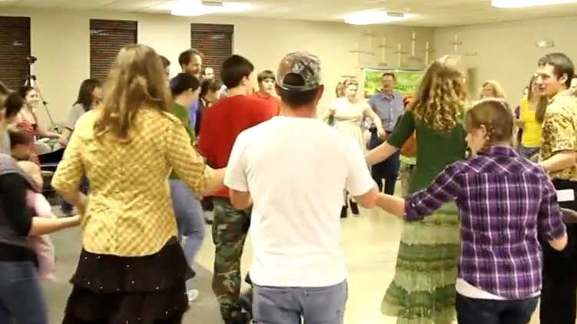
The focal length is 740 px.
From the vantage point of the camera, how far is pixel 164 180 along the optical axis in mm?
2594

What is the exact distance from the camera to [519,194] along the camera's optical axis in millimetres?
2523

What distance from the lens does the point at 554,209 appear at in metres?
2.61

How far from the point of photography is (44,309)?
2.93 metres

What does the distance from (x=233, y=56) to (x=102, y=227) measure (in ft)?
6.44

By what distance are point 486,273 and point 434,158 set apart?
943mm

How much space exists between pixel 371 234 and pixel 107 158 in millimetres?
4914

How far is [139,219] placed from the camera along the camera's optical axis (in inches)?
98.7

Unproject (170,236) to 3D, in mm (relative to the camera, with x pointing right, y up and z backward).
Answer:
(-417, -262, -2595)

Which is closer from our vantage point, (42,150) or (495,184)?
(495,184)

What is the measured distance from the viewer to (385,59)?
13968 millimetres

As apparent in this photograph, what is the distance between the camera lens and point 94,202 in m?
2.55

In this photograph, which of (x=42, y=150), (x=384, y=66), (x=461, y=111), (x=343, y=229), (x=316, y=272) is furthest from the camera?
(x=384, y=66)

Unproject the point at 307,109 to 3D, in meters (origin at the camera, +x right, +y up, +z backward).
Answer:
(0.06, 0.18, -2.46)

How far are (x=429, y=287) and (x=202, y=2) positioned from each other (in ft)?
24.1

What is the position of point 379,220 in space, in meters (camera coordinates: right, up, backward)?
(0.97, -0.63, -7.84)

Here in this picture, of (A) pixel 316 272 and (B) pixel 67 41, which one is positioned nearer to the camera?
(A) pixel 316 272

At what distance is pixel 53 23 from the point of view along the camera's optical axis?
11292 mm

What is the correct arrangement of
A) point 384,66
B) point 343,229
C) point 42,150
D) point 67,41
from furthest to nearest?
point 384,66 → point 67,41 → point 42,150 → point 343,229

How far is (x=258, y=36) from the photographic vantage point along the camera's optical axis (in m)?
12.9

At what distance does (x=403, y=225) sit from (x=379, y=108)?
5.98m

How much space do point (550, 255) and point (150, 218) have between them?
2.29 m

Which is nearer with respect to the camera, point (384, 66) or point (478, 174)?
point (478, 174)
